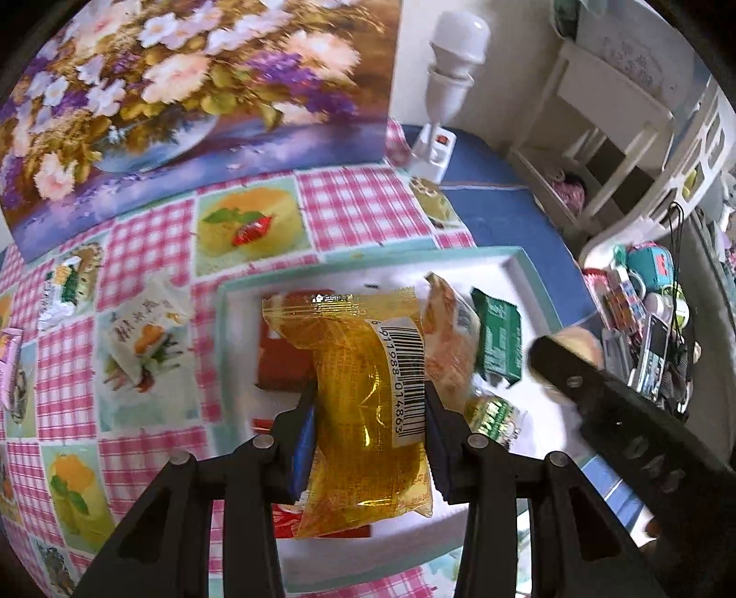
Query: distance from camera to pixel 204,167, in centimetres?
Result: 25.4
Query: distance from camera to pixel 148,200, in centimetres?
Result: 24.8
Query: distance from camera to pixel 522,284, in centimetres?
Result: 27.2
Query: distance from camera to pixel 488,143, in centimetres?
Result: 45.6
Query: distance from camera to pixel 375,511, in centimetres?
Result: 8.9
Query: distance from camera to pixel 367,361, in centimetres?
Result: 9.9
